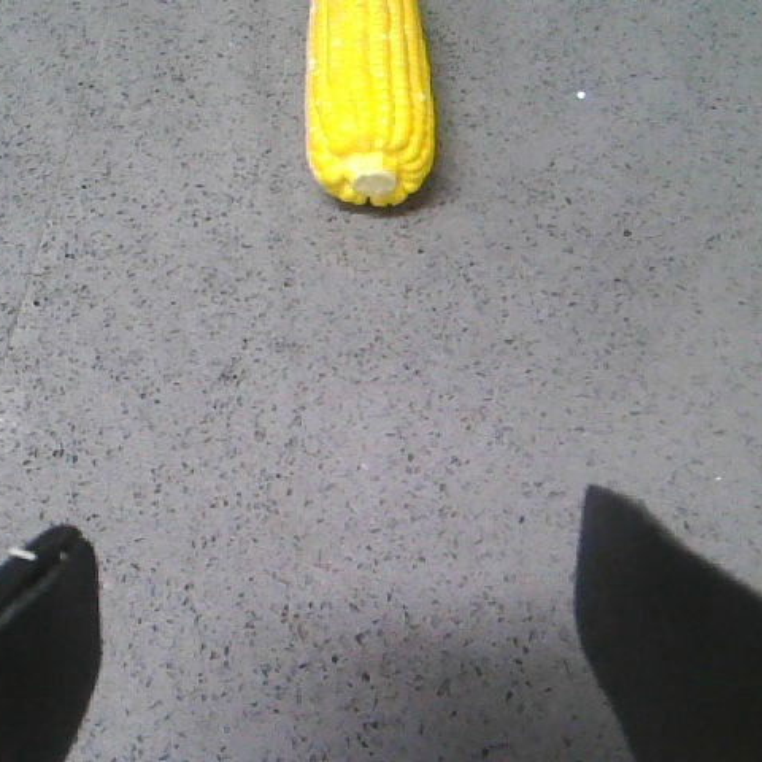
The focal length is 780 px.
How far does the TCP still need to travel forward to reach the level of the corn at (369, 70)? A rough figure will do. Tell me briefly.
0.23 meters in the pointing direction.
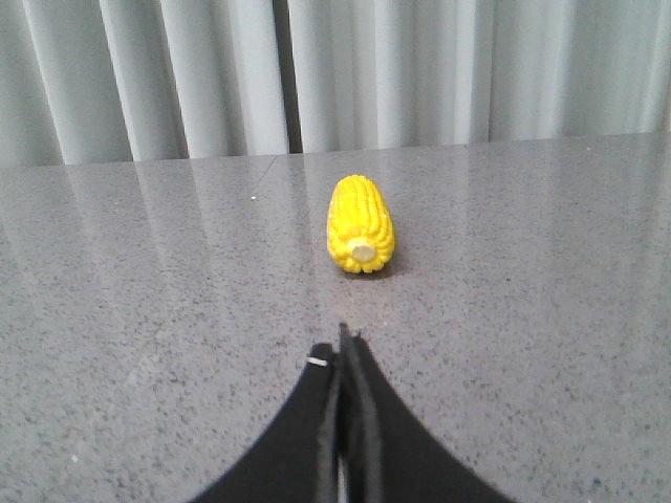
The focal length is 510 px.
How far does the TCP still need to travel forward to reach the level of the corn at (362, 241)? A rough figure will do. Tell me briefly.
0.25 meters in the pointing direction.
